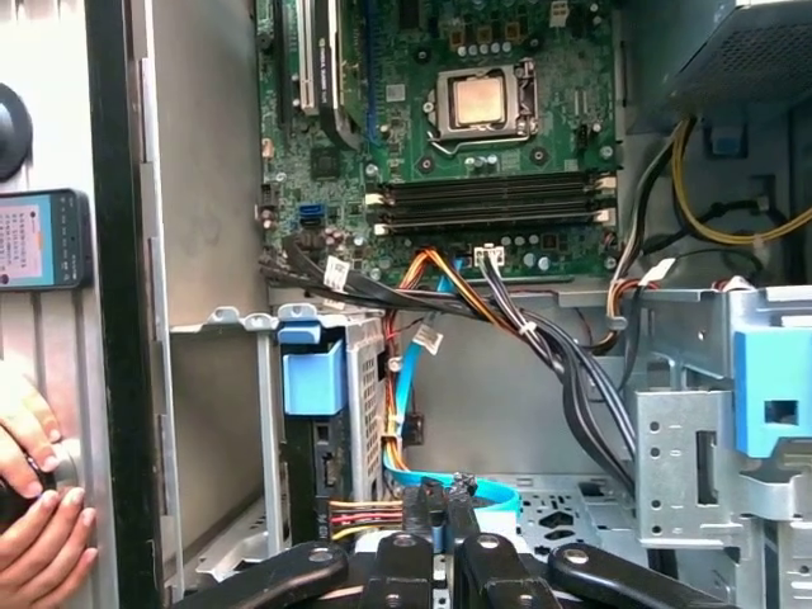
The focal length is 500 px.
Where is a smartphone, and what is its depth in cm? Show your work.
Position in the image: (43, 239)
Edges: (45, 190), (45, 289)
Size in pixels = 289 - 190 = 99 px
Real size ≈ 7.9 cm
Depth = focal length · real size / size in pixels = 500 · 7.9 / 99 = 39.9 cm
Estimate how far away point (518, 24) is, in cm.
32.9
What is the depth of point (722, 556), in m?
0.197
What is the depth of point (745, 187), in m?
0.323
